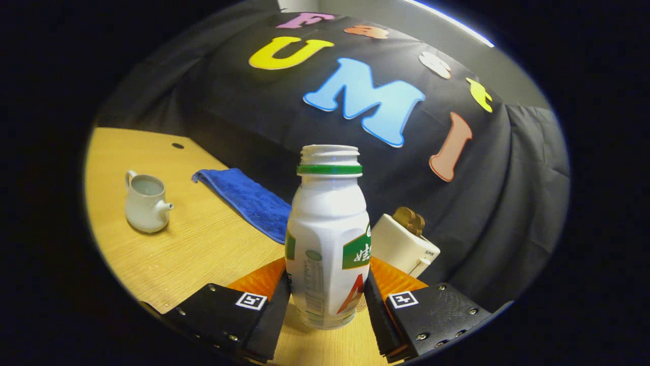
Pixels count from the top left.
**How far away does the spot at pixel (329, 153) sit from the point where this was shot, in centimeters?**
8.6 cm

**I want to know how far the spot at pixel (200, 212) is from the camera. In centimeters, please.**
25.9 cm

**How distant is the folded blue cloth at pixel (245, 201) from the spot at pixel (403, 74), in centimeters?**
68.9 cm

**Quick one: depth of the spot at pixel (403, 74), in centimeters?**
39.2 cm

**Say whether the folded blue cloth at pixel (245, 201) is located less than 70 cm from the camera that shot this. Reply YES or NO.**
YES

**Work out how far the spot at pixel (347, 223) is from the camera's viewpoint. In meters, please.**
0.084 m

